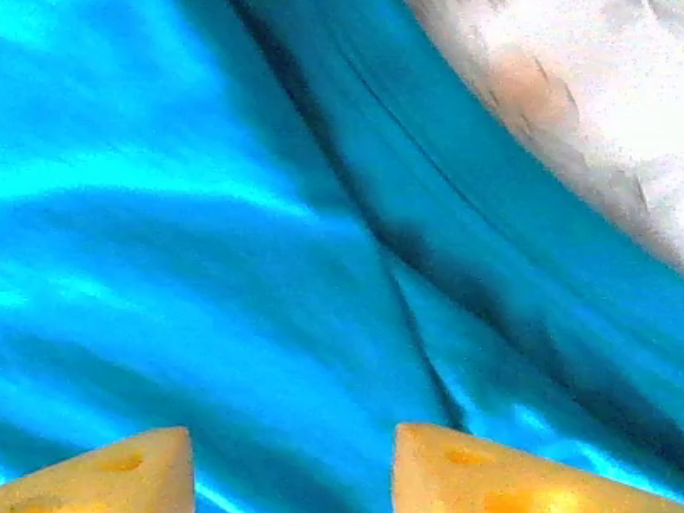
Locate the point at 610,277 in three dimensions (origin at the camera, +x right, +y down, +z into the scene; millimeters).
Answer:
(52, 4, 133)

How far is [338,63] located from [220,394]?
79 mm

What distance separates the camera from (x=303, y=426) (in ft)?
0.494

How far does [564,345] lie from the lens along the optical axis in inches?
5.44

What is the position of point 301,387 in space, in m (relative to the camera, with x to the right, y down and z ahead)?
(-0.009, 0.029, 0.147)

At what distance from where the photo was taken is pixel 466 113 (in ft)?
0.424

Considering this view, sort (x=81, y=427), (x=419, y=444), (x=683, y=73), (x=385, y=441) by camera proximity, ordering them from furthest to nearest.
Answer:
(x=81, y=427) > (x=385, y=441) > (x=683, y=73) > (x=419, y=444)

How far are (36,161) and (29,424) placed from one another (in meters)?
0.075

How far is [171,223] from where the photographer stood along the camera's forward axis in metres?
0.144

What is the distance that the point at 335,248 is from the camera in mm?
137

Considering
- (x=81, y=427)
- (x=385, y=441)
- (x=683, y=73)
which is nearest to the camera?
(x=683, y=73)

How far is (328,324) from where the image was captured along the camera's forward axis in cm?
14.2

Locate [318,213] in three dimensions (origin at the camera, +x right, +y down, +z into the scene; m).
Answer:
(-0.005, -0.009, 0.136)

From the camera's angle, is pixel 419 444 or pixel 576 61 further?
pixel 576 61

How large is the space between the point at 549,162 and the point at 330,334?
0.056m

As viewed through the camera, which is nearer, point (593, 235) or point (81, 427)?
point (593, 235)

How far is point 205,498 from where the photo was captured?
6.27 inches

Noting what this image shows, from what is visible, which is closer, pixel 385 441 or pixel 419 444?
pixel 419 444

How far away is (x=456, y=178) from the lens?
13.3 cm

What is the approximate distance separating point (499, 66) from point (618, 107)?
0.075 ft

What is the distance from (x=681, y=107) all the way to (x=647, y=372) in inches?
2.02

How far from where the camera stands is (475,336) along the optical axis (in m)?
0.137

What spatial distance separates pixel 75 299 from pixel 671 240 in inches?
5.21
